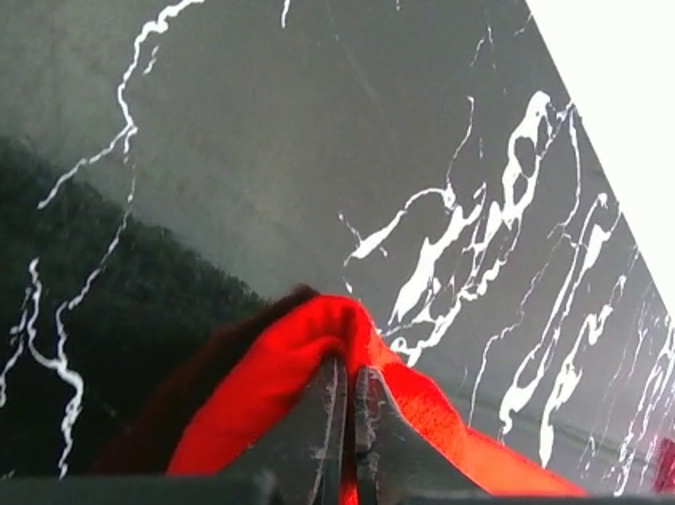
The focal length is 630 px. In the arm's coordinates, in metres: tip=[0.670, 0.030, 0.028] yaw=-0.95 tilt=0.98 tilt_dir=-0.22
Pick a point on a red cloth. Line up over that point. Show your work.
Red cloth: at (259, 390)
Going straight down, the gripper lands at: (324, 371)
Error right in the image ≈ -0.030 m
Error up in the image ≈ 0.008 m (measured parallel to the ground, though from here the point appears below the landing spot)
Image right, in the arm's axes = (cos(yaw), sin(yaw)) = (cos(-0.95), sin(-0.95)) = (0.582, -0.813)
Image up, in the arm's axes = (-sin(yaw), cos(yaw)) = (0.813, 0.582)
Move = error right × image right + error up × image up = -0.030 × (0.582, -0.813) + 0.008 × (0.813, 0.582) = (-0.011, 0.029) m
Target = tip + move = (0.670, 0.030) + (-0.011, 0.029) = (0.659, 0.059) m
Length of the move = √((-0.011)² + 0.029²) = 0.031 m
Already lined up (within 0.02 m)? 0.031 ≥ 0.02, so no
